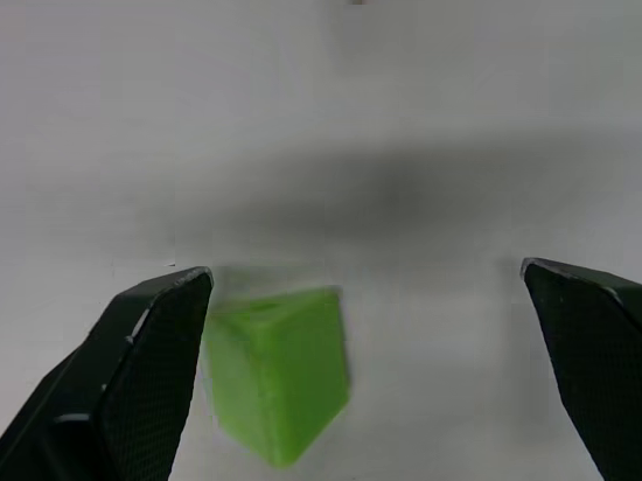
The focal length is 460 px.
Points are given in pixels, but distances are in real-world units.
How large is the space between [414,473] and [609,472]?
0.050 meters

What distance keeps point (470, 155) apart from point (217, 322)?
0.236 feet

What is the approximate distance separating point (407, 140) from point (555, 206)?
0.040m

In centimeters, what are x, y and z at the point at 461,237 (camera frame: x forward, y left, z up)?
(11.2, -3.4, 0.1)

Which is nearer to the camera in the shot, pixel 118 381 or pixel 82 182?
pixel 118 381

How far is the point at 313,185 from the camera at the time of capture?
0.360 feet

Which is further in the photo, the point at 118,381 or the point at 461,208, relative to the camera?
the point at 461,208

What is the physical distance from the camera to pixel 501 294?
4.40 inches

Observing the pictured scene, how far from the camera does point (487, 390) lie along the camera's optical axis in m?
0.111

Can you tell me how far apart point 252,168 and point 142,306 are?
4.9 cm

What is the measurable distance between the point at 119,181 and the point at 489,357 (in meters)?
0.099

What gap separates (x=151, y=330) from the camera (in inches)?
2.66

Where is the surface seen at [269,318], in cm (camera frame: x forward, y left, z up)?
(9.7, 1.1, -1.6)

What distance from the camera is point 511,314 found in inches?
4.39

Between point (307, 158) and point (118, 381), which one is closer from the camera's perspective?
point (118, 381)

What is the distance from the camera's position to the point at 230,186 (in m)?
0.109

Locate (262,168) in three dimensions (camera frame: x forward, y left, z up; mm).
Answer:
(109, 14, 17)

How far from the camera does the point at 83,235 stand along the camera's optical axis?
0.107 m

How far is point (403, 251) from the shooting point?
11.1cm

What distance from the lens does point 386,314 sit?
0.367 ft
